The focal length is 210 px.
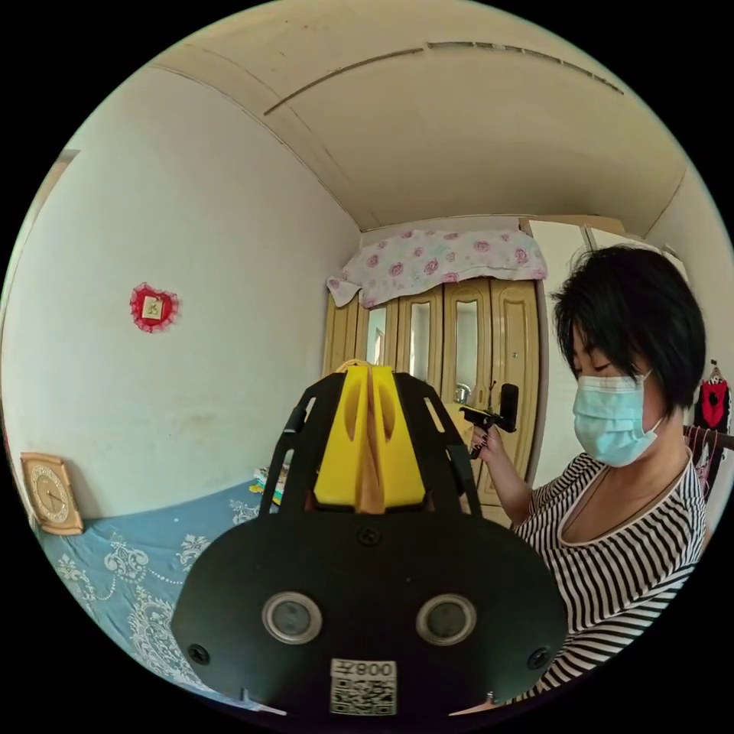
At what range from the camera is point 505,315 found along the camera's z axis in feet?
5.788

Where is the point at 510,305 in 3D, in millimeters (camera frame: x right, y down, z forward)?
(1370, -658, 1744)

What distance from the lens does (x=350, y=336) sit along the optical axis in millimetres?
2359

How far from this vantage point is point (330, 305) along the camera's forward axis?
8.164 feet

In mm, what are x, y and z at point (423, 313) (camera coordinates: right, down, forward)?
(571, -622, 2108)

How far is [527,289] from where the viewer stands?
167.0 cm

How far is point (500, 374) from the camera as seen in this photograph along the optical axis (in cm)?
177.8

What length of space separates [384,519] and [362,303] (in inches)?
94.53

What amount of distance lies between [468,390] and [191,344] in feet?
7.639

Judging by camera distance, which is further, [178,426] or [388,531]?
[178,426]

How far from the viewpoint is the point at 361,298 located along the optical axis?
2.304 metres

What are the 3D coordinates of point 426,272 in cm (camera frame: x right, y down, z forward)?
(56.8, -99.1, 192.8)

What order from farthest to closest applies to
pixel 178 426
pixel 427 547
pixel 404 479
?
1. pixel 178 426
2. pixel 404 479
3. pixel 427 547

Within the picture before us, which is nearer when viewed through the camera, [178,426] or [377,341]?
[178,426]

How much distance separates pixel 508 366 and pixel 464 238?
4.338 feet

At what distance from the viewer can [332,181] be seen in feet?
6.932

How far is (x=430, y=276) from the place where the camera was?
75.00 inches

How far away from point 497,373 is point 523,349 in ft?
1.146

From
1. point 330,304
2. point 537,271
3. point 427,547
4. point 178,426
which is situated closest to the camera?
point 427,547

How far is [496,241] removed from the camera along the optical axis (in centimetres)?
165.5

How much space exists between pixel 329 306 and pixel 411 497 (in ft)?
8.623

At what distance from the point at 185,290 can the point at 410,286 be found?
6.360 feet

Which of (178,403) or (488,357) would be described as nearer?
(178,403)
